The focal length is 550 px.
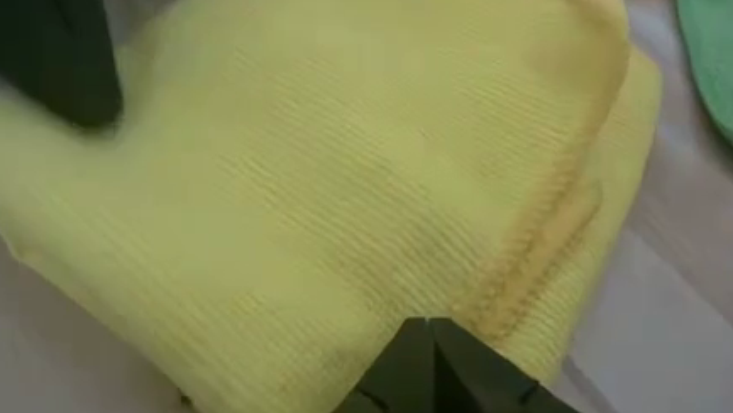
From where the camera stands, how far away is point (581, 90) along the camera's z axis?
0.449 ft

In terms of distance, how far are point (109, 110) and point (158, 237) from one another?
3.7 centimetres

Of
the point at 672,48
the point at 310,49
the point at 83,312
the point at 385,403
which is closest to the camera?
the point at 385,403

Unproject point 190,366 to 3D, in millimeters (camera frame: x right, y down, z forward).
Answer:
(-31, 28, 95)

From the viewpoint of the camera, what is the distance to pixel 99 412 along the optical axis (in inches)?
4.11

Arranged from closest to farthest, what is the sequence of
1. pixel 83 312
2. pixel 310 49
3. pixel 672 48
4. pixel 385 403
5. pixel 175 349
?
pixel 385 403 < pixel 175 349 < pixel 83 312 < pixel 310 49 < pixel 672 48

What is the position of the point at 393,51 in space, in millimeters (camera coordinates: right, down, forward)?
(7, -39, 141)

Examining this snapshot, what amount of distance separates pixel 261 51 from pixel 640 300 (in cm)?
11.2

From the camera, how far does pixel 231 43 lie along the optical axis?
5.50 inches

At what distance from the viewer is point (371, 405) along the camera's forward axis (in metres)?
0.067

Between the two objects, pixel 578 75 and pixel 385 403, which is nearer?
pixel 385 403

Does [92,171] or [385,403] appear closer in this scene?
[385,403]

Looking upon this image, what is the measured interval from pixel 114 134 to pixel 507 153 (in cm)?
8.9

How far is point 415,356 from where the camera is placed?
8.4 cm

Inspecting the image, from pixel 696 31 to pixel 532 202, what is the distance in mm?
151

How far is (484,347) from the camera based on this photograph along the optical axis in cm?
8.8

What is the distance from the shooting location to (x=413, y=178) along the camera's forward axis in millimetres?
118

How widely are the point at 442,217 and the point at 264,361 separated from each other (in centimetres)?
4.6

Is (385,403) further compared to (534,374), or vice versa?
(534,374)

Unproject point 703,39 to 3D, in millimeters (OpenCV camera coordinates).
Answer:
(130, -64, 214)

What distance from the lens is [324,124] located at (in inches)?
4.93

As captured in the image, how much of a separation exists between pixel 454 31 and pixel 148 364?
108mm

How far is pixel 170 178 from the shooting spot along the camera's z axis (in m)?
0.117
